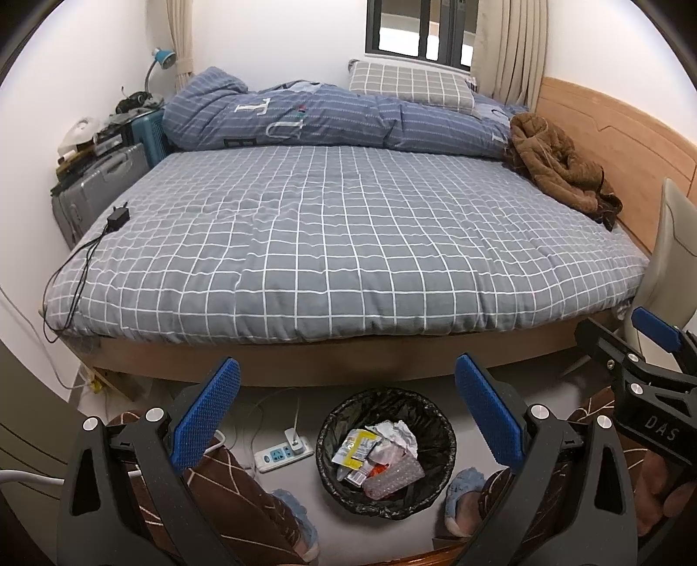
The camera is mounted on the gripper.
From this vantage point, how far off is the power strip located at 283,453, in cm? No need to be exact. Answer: 62
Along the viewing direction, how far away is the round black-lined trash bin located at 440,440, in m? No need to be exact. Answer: 0.48
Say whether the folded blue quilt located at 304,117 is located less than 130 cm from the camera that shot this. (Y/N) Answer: Y
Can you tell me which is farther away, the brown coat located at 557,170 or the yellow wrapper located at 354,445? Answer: brown coat
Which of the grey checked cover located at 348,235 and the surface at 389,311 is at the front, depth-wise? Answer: surface at 389,311
